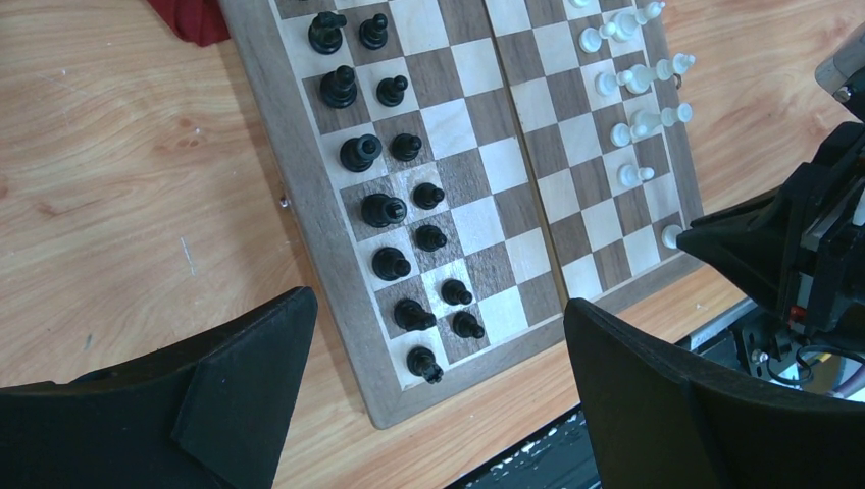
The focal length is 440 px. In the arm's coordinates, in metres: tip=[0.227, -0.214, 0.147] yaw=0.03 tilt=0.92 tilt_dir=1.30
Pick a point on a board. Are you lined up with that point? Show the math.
Board: at (551, 233)
Where the gripper would land if lowered vertically: (370, 278)
Gap right in the picture ≈ 0.121 m
Gap up in the picture ≈ 0.029 m
Picture right, in the arm's axes = (cos(yaw), sin(yaw)) = (cos(0.03), sin(0.03)) = (1.000, 0.030)
Picture up, in the arm's axes = (-sin(yaw), cos(yaw)) = (-0.030, 1.000)
Move = gap right × picture right + gap up × picture up = 0.121 × (1.000, 0.030) + 0.029 × (-0.030, 1.000) = (0.120, 0.033) m
Target = tip + move = (0.227, -0.214) + (0.120, 0.033) = (0.347, -0.181) m
Distance to move = √(0.120² + 0.033²) = 0.124 m
Lined up (within 0.02 m)? 0.124 ≥ 0.02, so no
